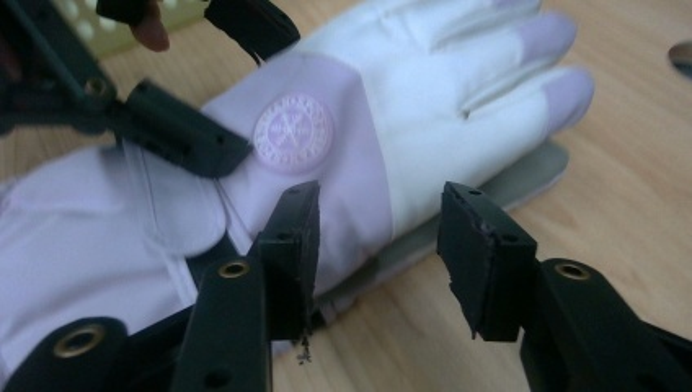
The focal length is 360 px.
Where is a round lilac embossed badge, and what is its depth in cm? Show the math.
Pixel: (294, 129)
Edge pixels: (272, 167), (315, 101)
Size in pixels = √((315 - 272)² + (167 - 101)²) = 79 px
Actual size ≈ 2.7 cm
Depth = focal length · actual size / size in pixels = 360 · 2.7 / 79 = 12.3 cm
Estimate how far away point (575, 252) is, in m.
0.168
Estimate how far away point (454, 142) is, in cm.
12.9
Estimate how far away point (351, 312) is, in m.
0.158
